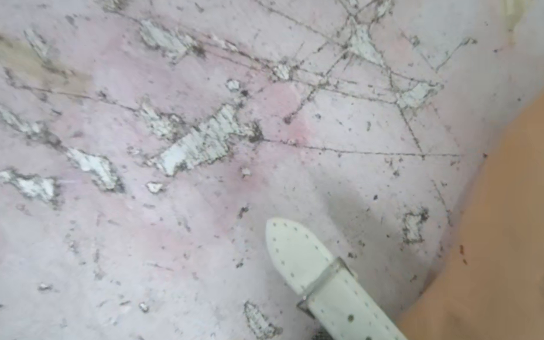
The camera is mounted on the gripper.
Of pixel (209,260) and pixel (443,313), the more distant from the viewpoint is pixel (209,260).
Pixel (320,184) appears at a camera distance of 13.9 cm.
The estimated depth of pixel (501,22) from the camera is 13.6 cm.
